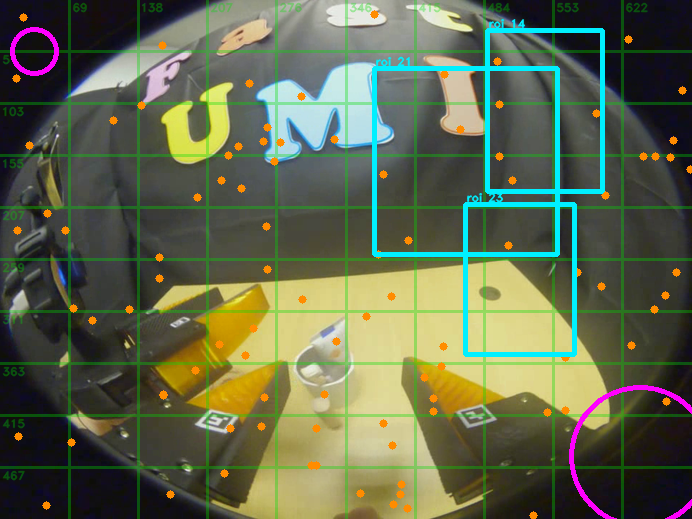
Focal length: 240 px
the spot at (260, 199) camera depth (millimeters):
628
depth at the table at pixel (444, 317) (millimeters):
408
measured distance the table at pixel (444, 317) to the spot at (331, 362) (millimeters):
273
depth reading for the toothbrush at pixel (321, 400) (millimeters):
199
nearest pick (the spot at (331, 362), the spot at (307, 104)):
spot at (331, 362)
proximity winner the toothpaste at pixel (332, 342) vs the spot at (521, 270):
toothpaste at pixel (332, 342)
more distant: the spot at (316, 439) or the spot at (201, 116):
spot at (201, 116)
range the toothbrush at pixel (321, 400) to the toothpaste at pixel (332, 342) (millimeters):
75
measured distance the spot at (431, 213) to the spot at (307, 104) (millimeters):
486
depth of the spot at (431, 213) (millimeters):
586
